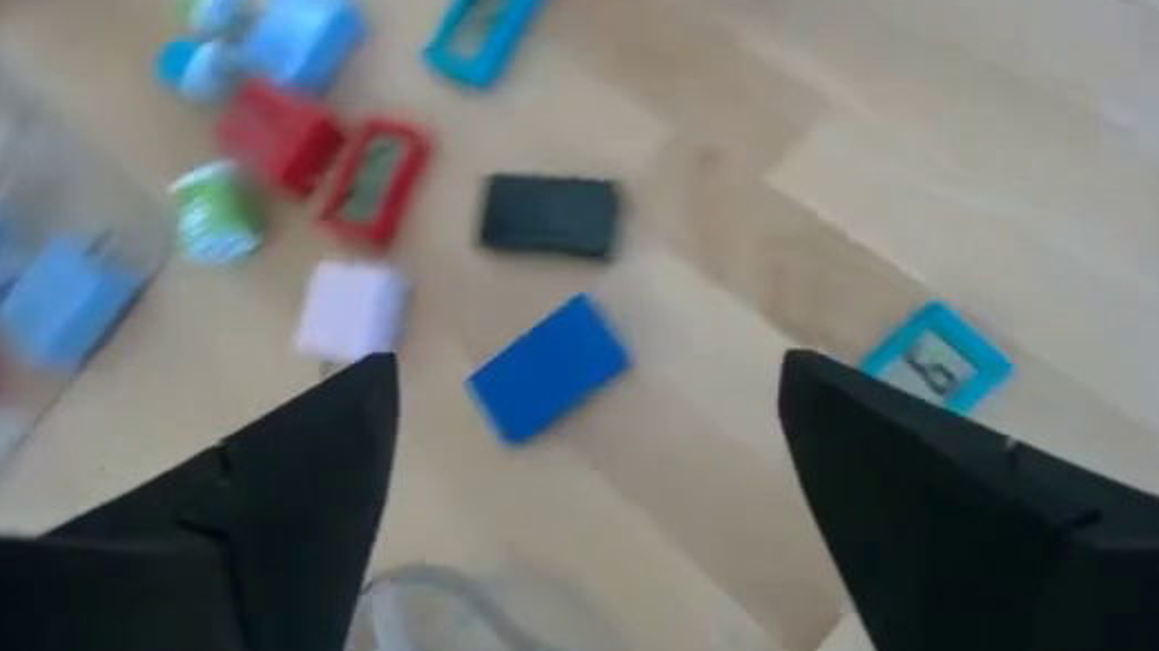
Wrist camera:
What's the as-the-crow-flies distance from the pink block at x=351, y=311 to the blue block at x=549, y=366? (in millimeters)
95 millimeters.
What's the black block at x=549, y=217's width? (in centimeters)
3.6 centimeters.
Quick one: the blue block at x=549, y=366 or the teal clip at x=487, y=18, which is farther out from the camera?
The teal clip.
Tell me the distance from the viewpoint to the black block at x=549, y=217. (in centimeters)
32.2 centimeters.
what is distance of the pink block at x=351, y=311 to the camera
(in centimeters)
32.8 centimeters.
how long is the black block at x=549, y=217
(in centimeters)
6.2 centimeters.
